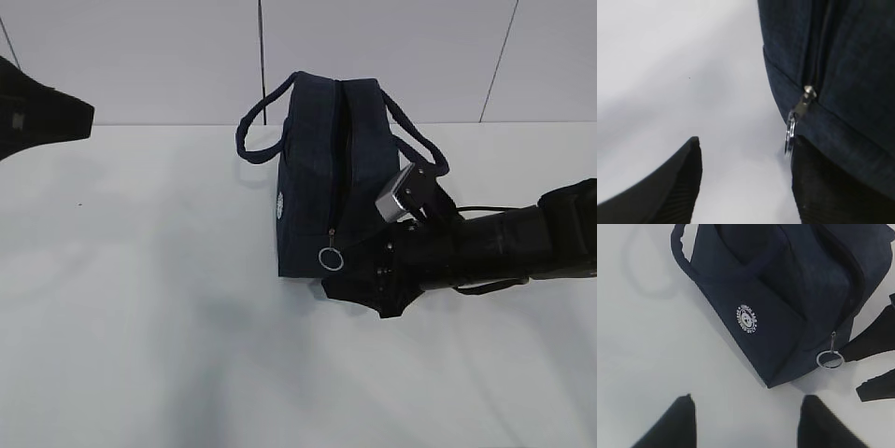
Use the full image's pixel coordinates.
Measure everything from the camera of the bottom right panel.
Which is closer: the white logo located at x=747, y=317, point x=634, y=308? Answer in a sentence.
The white logo located at x=747, y=317 sits closer.

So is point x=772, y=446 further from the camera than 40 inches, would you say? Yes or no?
no

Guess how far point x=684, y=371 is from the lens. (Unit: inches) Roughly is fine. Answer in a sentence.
It's 17 inches away.

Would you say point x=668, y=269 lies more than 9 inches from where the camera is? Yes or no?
yes

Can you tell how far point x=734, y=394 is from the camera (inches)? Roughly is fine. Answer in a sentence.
I'd say 17 inches.

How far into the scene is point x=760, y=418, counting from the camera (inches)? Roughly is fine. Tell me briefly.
Roughly 17 inches from the viewpoint.

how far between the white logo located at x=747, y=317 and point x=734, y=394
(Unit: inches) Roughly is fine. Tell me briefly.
Best guess: 4 inches.

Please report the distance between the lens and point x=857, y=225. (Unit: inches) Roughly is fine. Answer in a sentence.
I'd estimate 14 inches.

